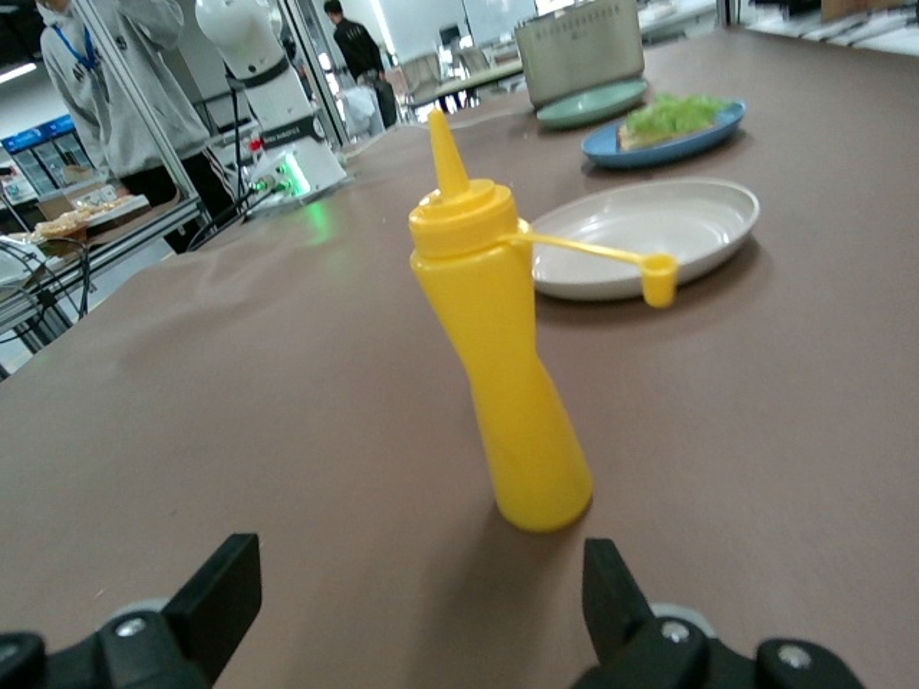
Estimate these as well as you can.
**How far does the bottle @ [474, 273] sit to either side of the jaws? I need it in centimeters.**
right 1.5 centimeters

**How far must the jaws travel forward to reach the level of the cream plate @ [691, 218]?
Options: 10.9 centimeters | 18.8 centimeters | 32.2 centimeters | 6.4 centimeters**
32.2 centimeters

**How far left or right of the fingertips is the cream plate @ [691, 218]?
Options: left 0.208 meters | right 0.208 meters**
right 0.208 meters

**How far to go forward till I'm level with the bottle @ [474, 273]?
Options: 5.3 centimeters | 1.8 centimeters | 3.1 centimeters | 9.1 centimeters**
3.1 centimeters

